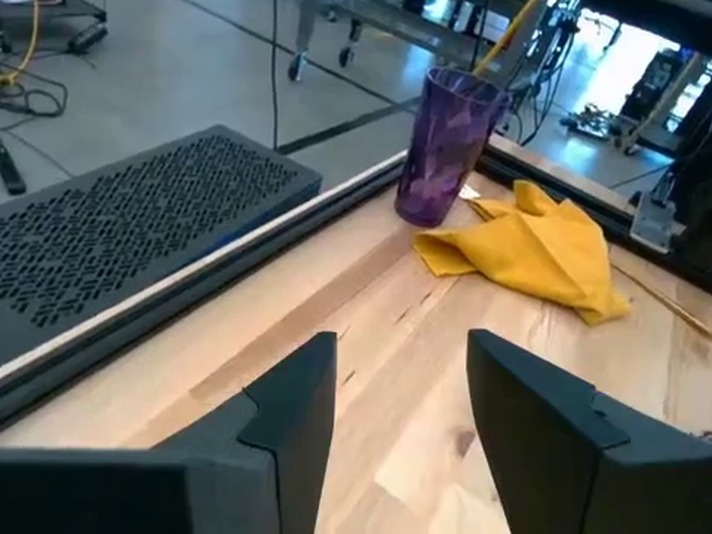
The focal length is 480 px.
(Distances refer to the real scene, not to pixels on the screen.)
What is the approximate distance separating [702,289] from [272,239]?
54.5 cm

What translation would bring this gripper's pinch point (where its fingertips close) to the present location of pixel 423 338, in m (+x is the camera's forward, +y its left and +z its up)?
(0.307, -0.047, -0.042)

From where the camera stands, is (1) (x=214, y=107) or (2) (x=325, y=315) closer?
(2) (x=325, y=315)

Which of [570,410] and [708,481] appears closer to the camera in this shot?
[708,481]

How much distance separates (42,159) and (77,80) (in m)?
0.689

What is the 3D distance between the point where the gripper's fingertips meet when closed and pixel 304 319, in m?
0.296

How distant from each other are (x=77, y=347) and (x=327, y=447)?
280 mm

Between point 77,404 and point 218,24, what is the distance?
11.412 feet

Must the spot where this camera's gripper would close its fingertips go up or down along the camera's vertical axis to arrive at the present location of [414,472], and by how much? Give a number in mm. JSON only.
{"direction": "down", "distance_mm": 117}

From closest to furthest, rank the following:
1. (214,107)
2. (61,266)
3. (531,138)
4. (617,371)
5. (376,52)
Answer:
(617,371)
(61,266)
(214,107)
(531,138)
(376,52)

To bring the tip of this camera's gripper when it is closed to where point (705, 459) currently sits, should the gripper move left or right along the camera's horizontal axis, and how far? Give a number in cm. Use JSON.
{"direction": "right", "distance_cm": 2.0}

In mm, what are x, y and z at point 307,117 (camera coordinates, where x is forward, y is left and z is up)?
(2501, 249, 773)

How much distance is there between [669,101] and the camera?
344.2 cm

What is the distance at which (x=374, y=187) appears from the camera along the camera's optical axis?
57.0 centimetres

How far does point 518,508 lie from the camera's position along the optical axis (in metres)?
0.080

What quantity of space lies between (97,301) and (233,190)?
30.1cm

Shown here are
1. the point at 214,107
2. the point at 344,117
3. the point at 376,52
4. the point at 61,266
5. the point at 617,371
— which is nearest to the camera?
the point at 617,371

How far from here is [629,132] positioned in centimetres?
350.9

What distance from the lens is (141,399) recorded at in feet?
1.019

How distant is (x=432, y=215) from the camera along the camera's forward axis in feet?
1.787

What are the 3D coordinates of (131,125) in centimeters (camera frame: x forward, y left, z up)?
(199.9, 93.2, 58.8)

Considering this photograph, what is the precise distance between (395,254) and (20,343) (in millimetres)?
386

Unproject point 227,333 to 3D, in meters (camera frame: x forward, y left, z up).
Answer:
(0.369, 0.098, -0.051)

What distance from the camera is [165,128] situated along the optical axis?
205.1 centimetres

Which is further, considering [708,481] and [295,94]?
[295,94]

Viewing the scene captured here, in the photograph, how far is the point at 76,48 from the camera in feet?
7.668

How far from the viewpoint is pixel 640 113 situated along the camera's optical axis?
3694mm
